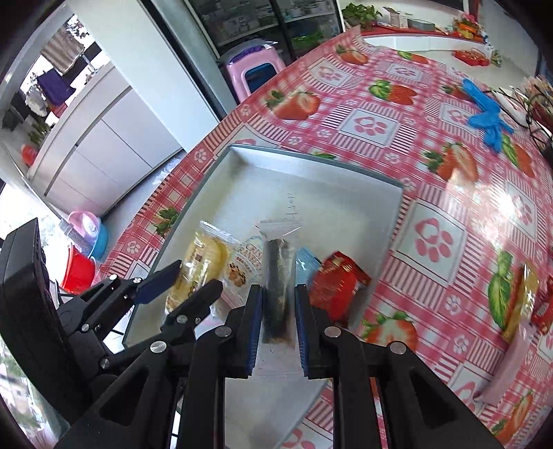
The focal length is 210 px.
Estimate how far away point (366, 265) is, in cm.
17.6
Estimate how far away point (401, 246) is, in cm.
17.6
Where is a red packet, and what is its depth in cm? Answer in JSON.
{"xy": [334, 287], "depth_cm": 15.3}
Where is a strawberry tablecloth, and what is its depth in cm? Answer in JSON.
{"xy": [432, 193], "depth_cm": 18.3}
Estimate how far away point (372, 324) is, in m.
0.16
